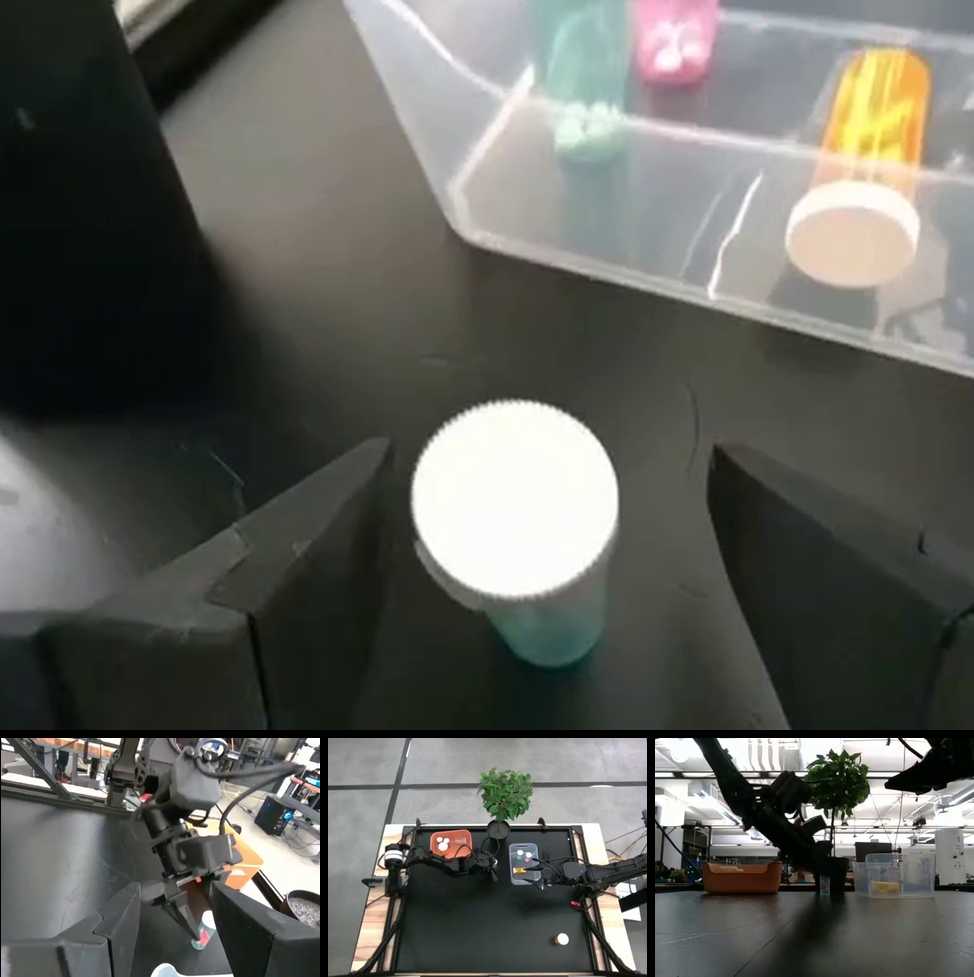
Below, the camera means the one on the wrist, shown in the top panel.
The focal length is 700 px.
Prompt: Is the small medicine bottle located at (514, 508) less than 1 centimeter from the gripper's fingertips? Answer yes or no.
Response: no

